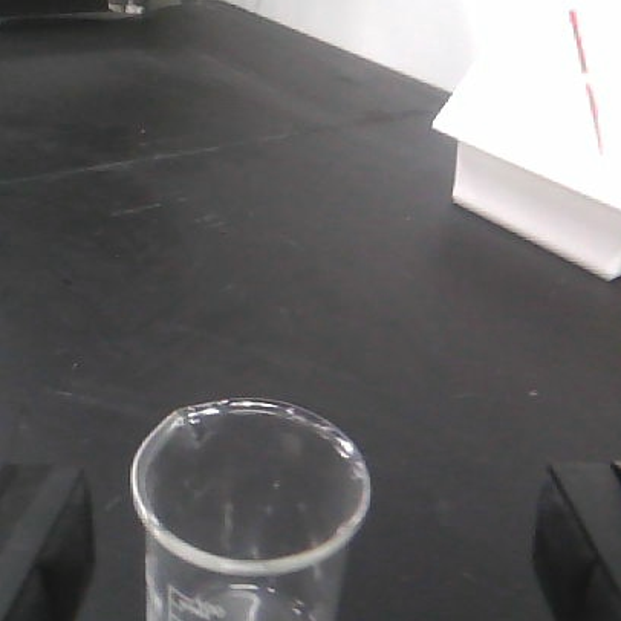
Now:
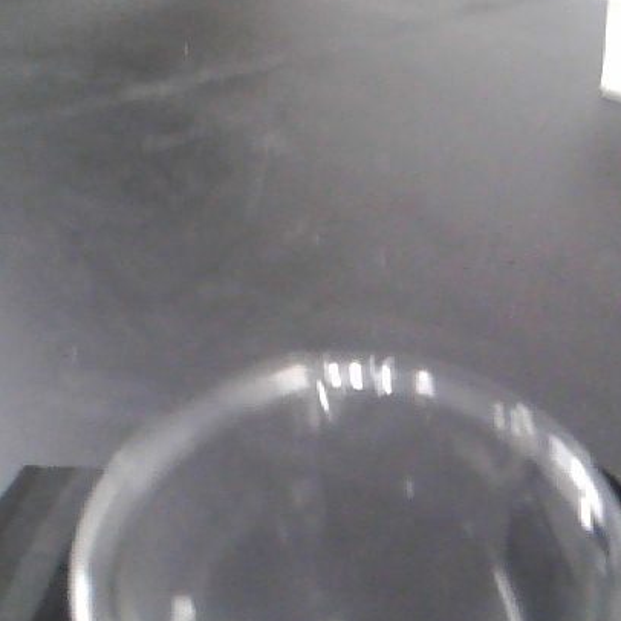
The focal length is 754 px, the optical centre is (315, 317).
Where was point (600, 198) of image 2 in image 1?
[436, 280]
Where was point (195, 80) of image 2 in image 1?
[150, 159]
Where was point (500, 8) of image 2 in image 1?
[391, 118]
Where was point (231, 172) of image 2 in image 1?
[180, 239]
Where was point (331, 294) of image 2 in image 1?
[249, 335]
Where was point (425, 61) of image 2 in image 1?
[329, 160]
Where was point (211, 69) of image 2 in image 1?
[163, 150]
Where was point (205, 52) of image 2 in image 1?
[158, 134]
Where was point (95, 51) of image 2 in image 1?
[66, 124]
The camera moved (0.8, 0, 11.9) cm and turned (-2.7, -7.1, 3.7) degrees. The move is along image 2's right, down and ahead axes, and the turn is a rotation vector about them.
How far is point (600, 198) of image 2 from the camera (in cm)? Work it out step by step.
In image 1: (436, 280)
Lens distortion: small
Without the rotation = (436, 280) rotated by (2.7, 7.1, -3.7) degrees = (531, 232)
Disparity in x = 531 − 600 = -69 px
Pixels from centre = 531 − 315 = 216 px
Depth = (focal length × move right − pixels from centre × move ahead) ÷ disparity = (754 × 0.8 − 216 × 11.9) ÷ (-69) = (603.2 − 2570.4) ÷ (-69) = -1967.2 ÷ (-69) = 28.5 cm
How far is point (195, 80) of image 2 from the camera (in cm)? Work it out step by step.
In image 1: (150, 159)
Lens distortion: small
Without the rotation = (150, 159) rotated by (2.7, 7.1, -3.7) degrees = (234, 133)
Disparity in y = 133 − 80 = 53 px
Pixels from centre = 133 − 317 = -184 px
Depth = (focal length × move down − pixels from centre × move ahead) ÷ disparity = (754 × 0 − (-184) × 11.9) ÷ 53 = (0 − (-2189.6)) ÷ 53 = 2189.6 ÷ 53 = 41.3 cm
